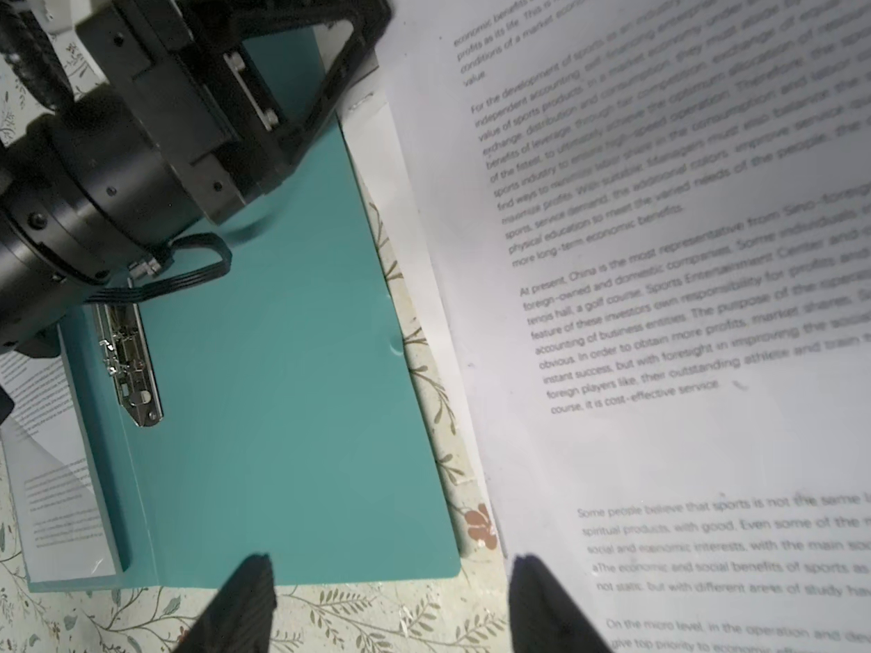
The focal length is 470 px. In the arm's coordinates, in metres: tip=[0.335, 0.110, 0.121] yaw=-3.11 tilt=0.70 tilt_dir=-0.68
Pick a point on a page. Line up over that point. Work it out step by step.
Page: pixel (739, 120)
Where the gripper would land: (536, 440)
Error right in the image: about 0.063 m
Error up in the image: about 0.106 m
Image right, in the arm's axes = (cos(yaw), sin(yaw)) = (cos(-3.11), sin(-3.11)) = (-1.000, -0.032)
Image up, in the arm's axes = (-sin(yaw), cos(yaw)) = (0.032, -1.000)
Move = error right * image right + error up * image up = 0.063 * (-1.000, -0.032) + 0.106 * (0.032, -1.000) = (-0.060, -0.108) m
New position = tip + move = (0.335, 0.110) + (-0.060, -0.108) = (0.275, 0.002) m
Length of the move = sqrt((-0.060)^2 + (-0.108)^2) = 0.124 m
Lined up before moving (within 0.02 m)? 0.124 >= 0.02, so no
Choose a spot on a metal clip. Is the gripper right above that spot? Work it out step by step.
Metal clip: pixel (122, 340)
Where the gripper would land: (536, 440)
Error right in the image: about -0.290 m
Error up in the image: about 0.025 m
Image right, in the arm's axes = (cos(yaw), sin(yaw)) = (cos(-3.11), sin(-3.11)) = (-1.000, -0.032)
Image up, in the arm's axes = (-sin(yaw), cos(yaw)) = (0.032, -1.000)
Move = error right * image right + error up * image up = -0.290 * (-1.000, -0.032) + 0.025 * (0.032, -1.000) = (0.291, -0.016) m
New position = tip + move = (0.335, 0.110) + (0.291, -0.016) = (0.626, 0.094) m
Length of the move = sqrt(0.291^2 + (-0.016)^2) = 0.291 m
Lined up (within 0.02 m)? 0.291 >= 0.02, so no
